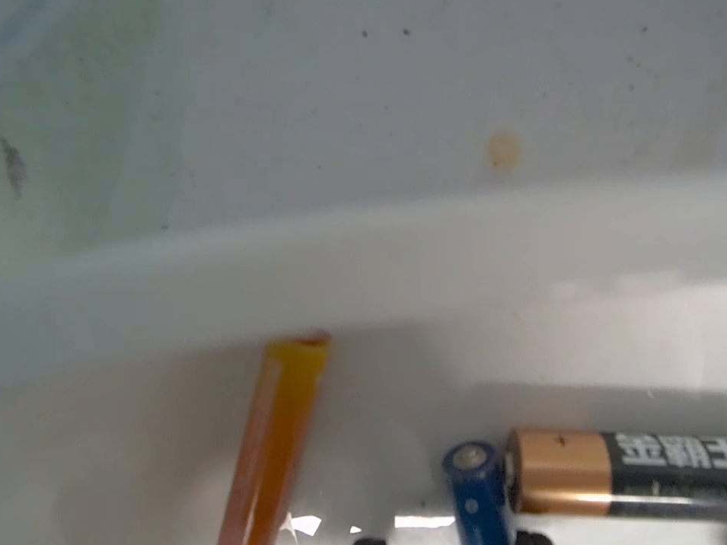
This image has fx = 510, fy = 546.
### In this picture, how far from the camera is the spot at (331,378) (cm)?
About 9.6 cm from the camera.

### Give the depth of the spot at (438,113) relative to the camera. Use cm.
About 8.5 cm.

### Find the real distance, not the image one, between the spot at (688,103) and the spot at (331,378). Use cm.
Around 7.7 cm, point to point.

